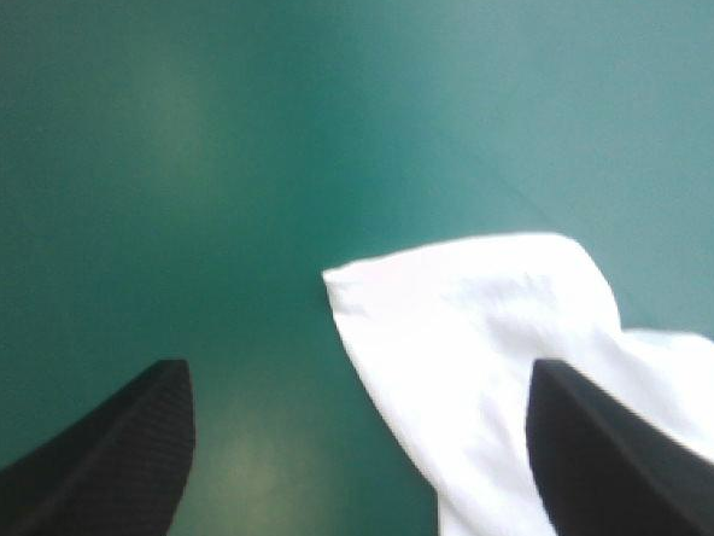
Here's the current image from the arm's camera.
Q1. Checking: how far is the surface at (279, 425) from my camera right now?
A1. The camera is 25 cm from the surface at (279, 425).

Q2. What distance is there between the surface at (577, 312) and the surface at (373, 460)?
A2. My estimate is 10 cm.

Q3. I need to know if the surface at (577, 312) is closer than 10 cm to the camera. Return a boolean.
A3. False

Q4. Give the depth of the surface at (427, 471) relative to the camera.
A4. The surface at (427, 471) sits about 24 cm away.

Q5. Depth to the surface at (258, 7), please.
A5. Estimated at 27 cm.

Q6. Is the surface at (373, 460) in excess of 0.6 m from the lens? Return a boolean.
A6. False

